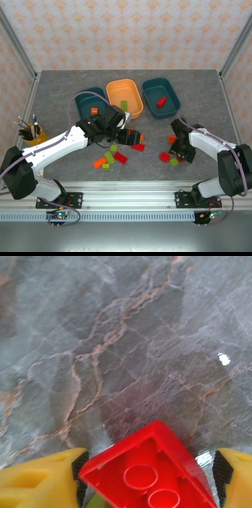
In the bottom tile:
Give the straight-line distance between the upturned red plastic brick near (148, 477) and the tool tip.
A) 2.7cm
B) 1.7cm
Answer: B)
